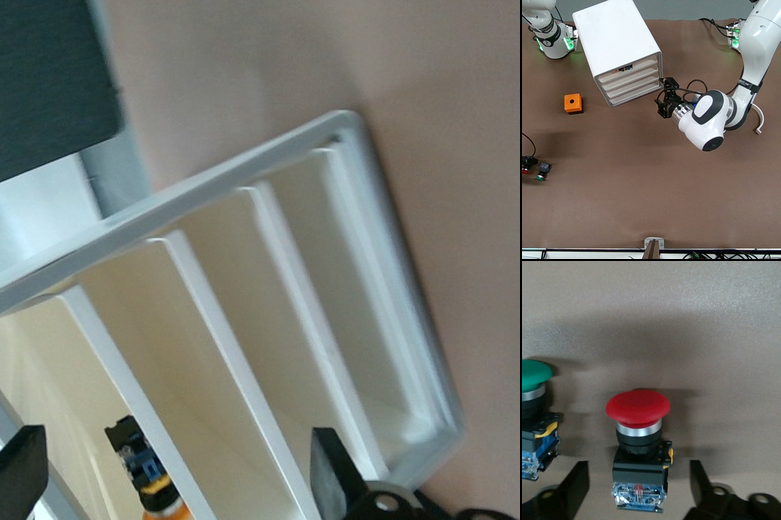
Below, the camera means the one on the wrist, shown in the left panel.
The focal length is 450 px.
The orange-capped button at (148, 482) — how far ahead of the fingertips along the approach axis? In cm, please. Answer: 12.1
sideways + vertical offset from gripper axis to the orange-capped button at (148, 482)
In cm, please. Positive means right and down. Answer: [-2.8, 7.9]
